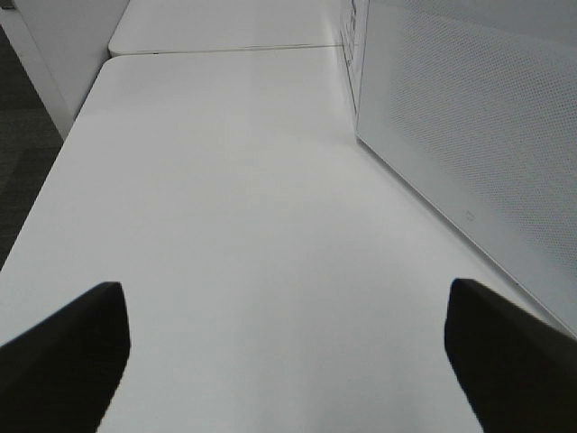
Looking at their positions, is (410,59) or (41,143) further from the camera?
(41,143)

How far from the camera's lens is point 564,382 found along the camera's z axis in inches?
2.93

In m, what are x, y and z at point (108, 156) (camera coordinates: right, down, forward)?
(-0.210, -0.048, 0.528)

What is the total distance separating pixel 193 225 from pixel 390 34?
0.26 meters

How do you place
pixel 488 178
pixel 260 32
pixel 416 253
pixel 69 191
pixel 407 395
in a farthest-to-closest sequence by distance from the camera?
pixel 260 32 > pixel 69 191 > pixel 416 253 > pixel 488 178 > pixel 407 395

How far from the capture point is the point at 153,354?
35.9 centimetres

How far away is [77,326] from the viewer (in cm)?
9.4

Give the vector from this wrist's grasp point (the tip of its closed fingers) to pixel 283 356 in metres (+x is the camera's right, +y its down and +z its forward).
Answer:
(-0.003, 0.094, 0.230)

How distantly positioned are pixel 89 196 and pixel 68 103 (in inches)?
6.44

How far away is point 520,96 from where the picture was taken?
0.30 metres

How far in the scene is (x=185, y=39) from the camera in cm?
70.4

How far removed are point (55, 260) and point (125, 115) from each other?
22.4cm

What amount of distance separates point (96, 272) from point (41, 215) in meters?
0.11

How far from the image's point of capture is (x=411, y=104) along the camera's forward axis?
410 millimetres

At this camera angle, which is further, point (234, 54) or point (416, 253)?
point (234, 54)

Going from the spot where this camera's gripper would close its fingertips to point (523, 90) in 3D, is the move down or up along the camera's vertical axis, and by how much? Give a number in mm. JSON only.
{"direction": "up", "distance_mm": 103}

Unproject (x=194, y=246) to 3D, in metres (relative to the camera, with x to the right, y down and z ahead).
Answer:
(-0.089, 0.048, 0.429)

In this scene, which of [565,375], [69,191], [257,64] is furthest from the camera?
[257,64]

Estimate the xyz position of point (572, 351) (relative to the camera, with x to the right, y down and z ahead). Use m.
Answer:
(0.052, 0.028, 0.082)

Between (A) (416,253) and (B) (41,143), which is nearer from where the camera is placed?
(A) (416,253)

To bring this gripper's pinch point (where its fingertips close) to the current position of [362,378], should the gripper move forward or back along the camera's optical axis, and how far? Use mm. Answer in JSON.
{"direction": "forward", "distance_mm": 216}

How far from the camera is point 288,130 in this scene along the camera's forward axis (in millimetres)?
539

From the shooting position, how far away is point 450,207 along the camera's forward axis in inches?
16.62

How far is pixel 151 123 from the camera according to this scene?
1.856 ft

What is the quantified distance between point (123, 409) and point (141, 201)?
211 millimetres

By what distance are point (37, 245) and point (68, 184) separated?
8.4 cm

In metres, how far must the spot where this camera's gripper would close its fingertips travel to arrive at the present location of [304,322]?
0.26
